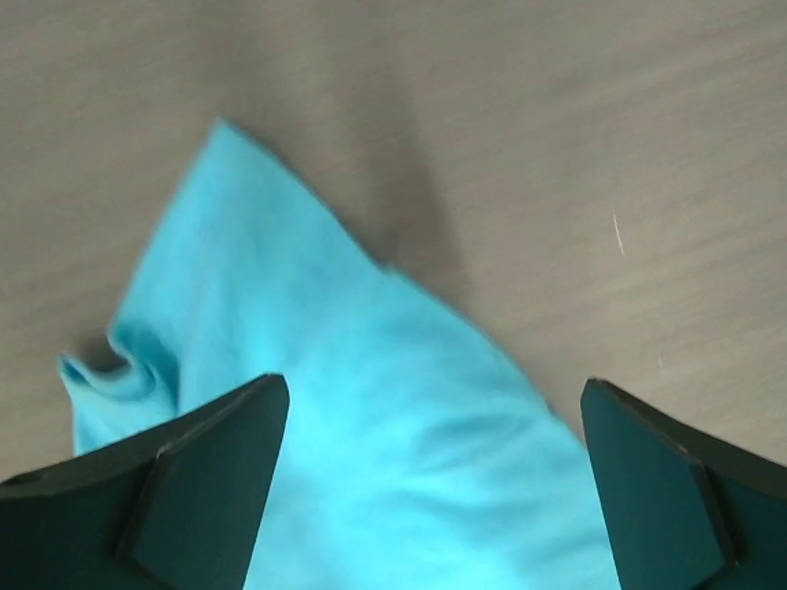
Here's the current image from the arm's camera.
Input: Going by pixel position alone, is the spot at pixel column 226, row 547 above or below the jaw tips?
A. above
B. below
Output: B
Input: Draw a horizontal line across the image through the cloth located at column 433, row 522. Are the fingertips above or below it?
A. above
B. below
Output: A
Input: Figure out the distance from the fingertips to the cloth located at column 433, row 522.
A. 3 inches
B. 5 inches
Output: B
